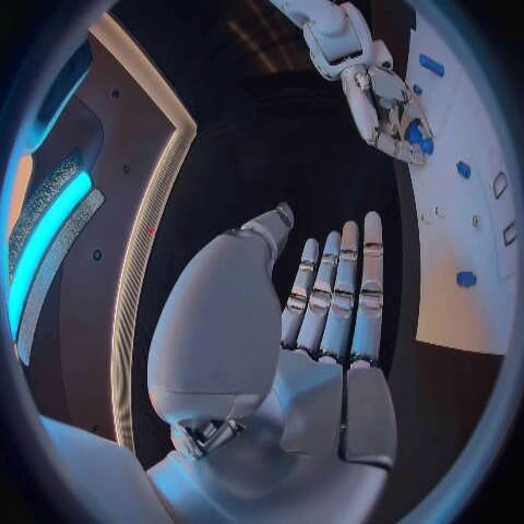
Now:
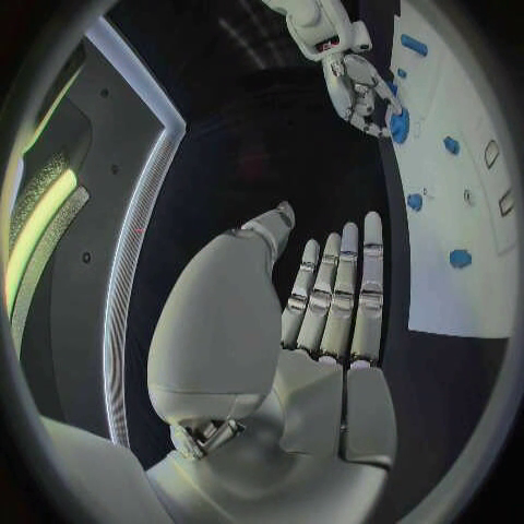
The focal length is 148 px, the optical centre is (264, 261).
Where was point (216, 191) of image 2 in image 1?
[227, 194]
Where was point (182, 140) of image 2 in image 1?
[193, 141]
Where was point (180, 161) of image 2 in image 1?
[191, 162]
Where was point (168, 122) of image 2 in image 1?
[179, 124]
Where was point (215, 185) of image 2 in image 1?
[226, 187]
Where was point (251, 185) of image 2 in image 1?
[263, 189]
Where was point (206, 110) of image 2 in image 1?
[217, 112]
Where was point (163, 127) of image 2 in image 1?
[174, 128]
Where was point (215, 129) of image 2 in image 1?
[226, 131]
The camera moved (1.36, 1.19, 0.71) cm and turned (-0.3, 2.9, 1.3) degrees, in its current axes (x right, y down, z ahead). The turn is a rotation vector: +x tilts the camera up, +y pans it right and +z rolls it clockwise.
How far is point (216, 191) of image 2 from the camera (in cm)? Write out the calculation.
In image 1: (227, 194)
Lens distortion: too large to triangulate
Depth ≈ 75.6 cm
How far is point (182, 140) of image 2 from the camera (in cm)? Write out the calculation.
In image 1: (193, 141)
Lens distortion: too large to triangulate
Depth ≈ 115.2 cm
